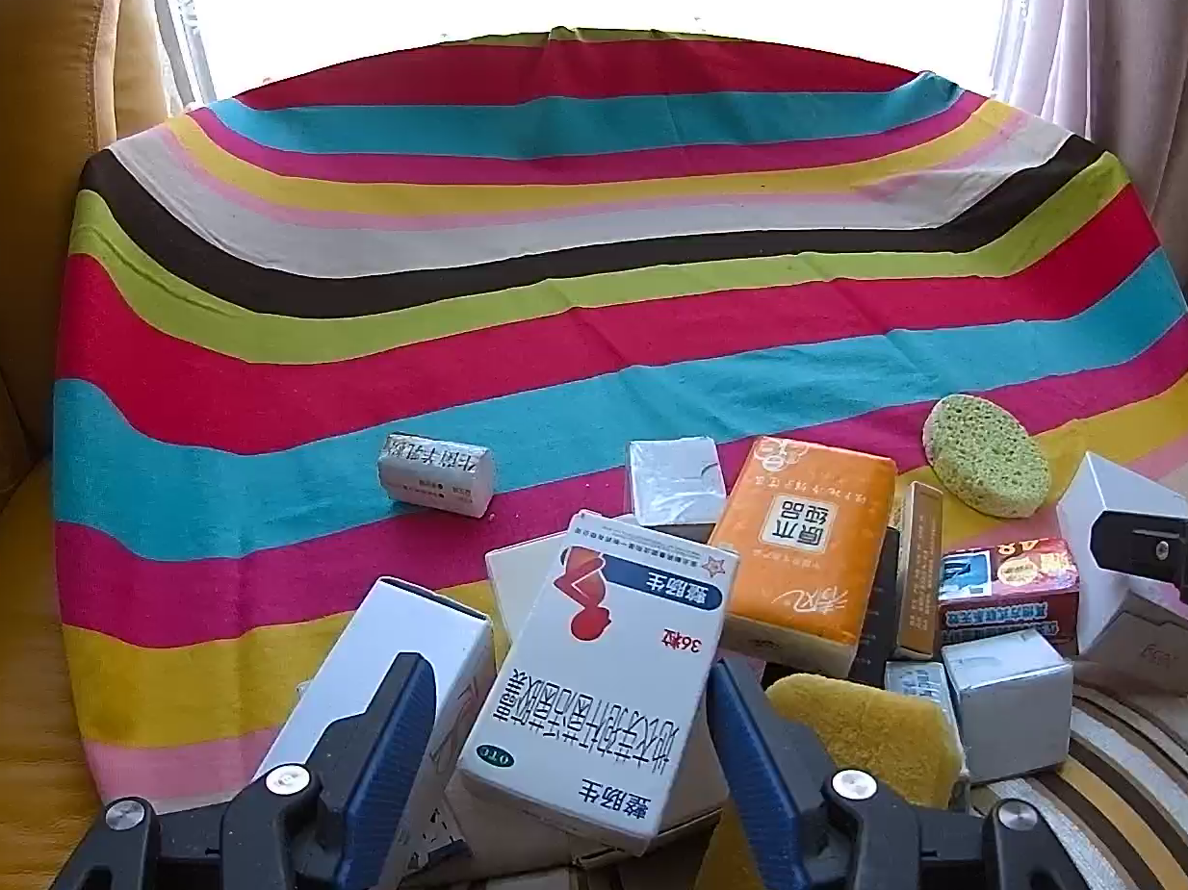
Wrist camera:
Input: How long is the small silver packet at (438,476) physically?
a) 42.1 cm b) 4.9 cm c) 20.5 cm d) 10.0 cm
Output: b
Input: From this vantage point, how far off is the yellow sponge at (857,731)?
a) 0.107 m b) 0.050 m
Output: a
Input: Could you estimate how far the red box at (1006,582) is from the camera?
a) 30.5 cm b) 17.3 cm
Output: b
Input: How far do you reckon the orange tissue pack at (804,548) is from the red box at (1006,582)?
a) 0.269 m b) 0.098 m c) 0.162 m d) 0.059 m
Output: b
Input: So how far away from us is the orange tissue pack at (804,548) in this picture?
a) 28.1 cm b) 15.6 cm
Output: b
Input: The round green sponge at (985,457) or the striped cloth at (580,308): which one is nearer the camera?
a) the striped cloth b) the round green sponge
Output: b
